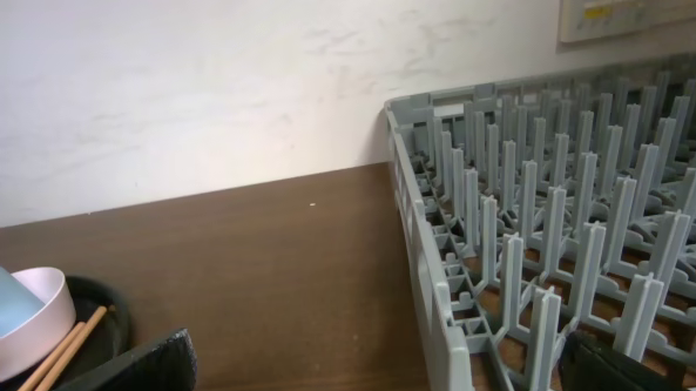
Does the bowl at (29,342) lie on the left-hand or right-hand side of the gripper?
left
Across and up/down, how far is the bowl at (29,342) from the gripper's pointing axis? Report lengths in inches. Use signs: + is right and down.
-11.3, 6.3
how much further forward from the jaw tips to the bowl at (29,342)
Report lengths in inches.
6.6
